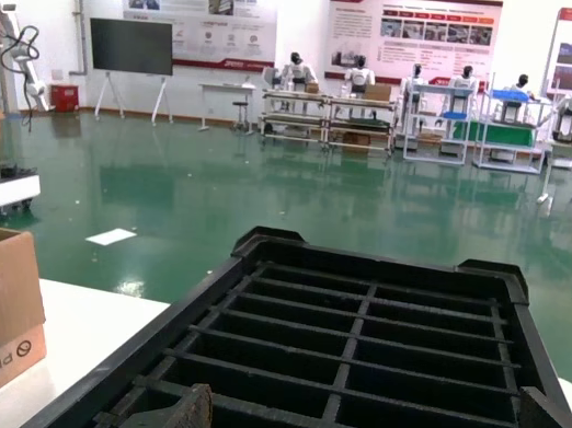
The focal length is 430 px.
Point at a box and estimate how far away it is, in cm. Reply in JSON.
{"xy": [13, 298], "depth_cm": 46.9}
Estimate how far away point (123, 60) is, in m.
6.09
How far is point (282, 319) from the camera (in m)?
0.46
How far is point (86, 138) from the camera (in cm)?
533.3
